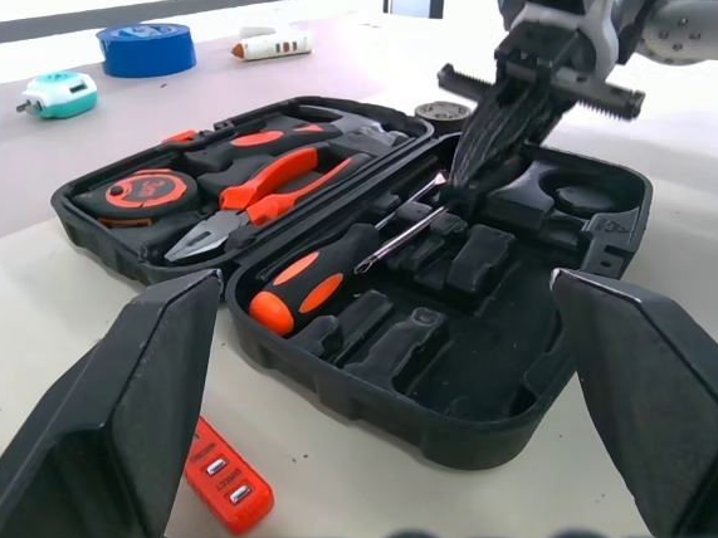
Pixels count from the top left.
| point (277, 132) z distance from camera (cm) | 35 |
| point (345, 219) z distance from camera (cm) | 27 |
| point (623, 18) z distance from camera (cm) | 26 |
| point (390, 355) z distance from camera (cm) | 18 |
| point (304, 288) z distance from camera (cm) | 21 |
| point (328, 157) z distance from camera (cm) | 33 |
